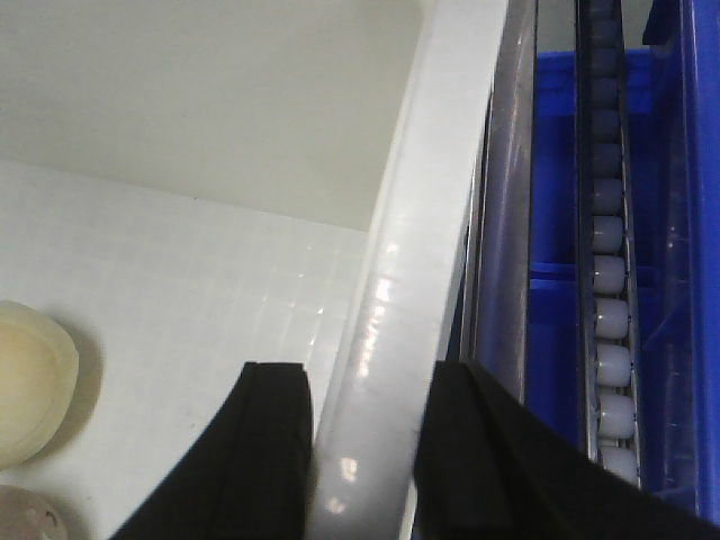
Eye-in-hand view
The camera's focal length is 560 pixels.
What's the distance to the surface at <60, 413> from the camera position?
Depth: 0.299 m.

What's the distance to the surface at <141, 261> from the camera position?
Depth: 0.347 m.

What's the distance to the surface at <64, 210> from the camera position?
Depth: 0.367 m.

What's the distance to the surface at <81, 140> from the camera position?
Depth: 0.314 m.

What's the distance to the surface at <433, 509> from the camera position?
Depth: 0.085 m.

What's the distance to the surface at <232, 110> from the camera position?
Depth: 0.236 m.

